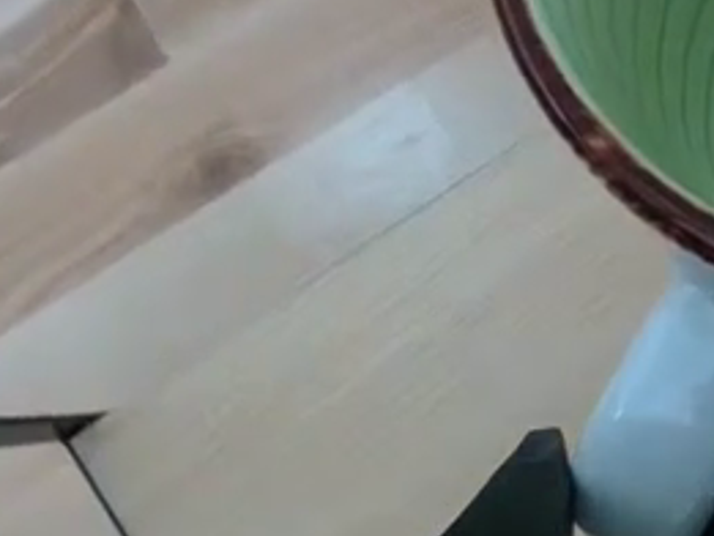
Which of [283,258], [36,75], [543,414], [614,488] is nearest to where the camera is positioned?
[614,488]

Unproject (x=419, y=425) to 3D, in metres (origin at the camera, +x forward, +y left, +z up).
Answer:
(0.215, -0.016, -0.038)

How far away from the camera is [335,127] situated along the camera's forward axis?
27.7 centimetres

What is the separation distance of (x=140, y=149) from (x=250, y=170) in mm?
34

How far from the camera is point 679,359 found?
0.079 m

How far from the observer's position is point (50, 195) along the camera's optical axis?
292 mm

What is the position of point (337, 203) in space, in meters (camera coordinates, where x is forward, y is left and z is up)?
(0.274, 0.005, 0.019)

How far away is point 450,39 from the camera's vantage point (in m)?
0.273

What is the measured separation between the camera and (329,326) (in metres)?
0.223

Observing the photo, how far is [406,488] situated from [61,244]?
137 millimetres

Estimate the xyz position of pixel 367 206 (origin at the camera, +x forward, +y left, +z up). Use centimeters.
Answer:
(27.2, -0.4, 1.8)

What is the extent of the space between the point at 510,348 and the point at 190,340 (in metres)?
0.107

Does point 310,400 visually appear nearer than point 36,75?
Yes

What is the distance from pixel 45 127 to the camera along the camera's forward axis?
0.295 m

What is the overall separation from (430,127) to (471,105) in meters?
0.014

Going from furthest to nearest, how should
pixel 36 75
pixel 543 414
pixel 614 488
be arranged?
pixel 36 75 → pixel 543 414 → pixel 614 488

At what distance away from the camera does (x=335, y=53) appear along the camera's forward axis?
0.280m

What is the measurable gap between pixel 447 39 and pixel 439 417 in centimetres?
12.1

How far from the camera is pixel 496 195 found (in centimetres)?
21.8

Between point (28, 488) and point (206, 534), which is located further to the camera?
point (28, 488)

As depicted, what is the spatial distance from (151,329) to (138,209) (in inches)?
1.44

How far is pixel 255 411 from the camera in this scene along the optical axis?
0.224m

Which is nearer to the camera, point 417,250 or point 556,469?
point 556,469
